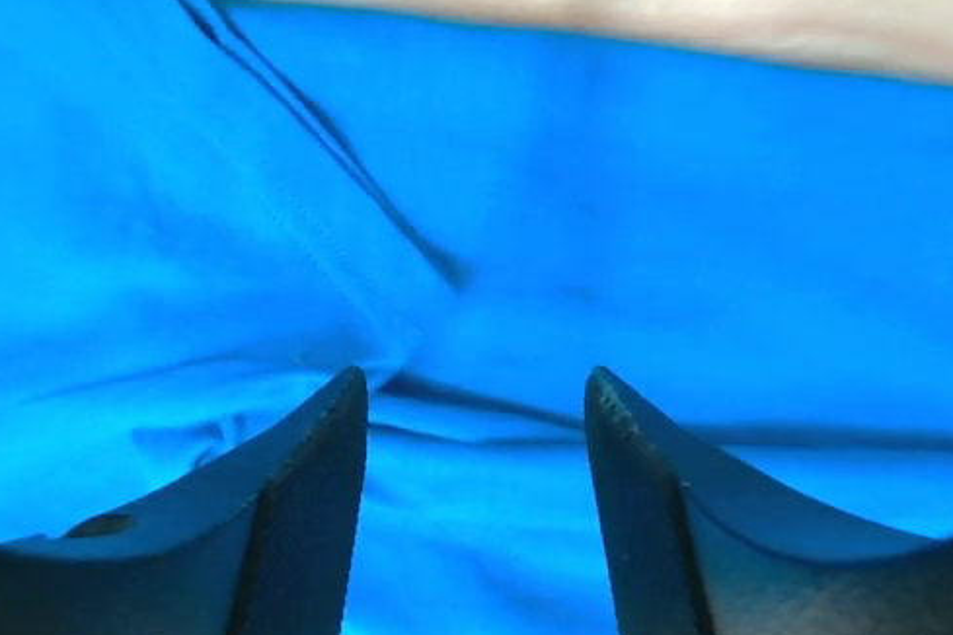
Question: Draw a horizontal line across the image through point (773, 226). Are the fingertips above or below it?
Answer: Below.

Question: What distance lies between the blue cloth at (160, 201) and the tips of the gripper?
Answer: Roughly 4.3 in.

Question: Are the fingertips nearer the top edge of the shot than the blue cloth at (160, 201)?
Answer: No.

